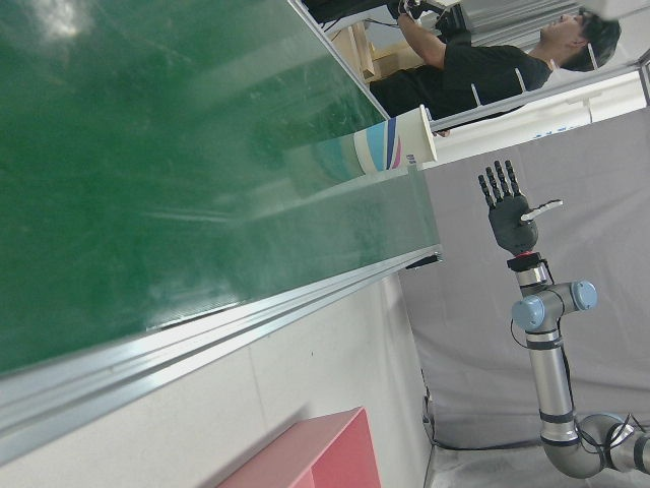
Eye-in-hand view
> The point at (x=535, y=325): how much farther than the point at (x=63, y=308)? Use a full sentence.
The extra depth of the point at (x=535, y=325) over the point at (x=63, y=308) is 95.5 cm.
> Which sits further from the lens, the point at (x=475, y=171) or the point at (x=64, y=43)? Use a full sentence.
Looking at the point at (x=64, y=43) and the point at (x=475, y=171), the one further back is the point at (x=475, y=171).
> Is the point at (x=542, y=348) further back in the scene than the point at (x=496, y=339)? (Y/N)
N.
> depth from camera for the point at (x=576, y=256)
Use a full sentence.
The range from the camera to the point at (x=576, y=256) is 149.8 cm.
